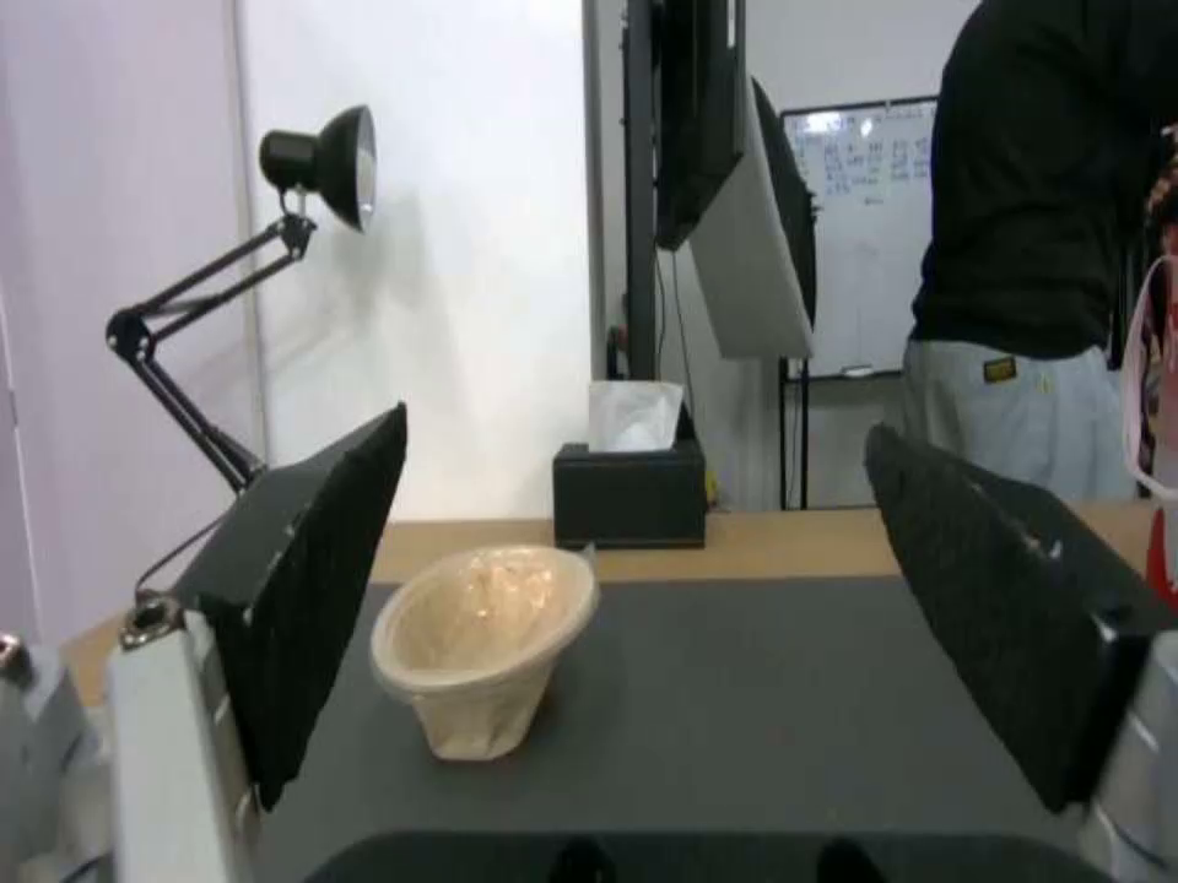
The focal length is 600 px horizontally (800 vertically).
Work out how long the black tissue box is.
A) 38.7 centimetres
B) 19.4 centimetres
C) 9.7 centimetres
B) 19.4 centimetres
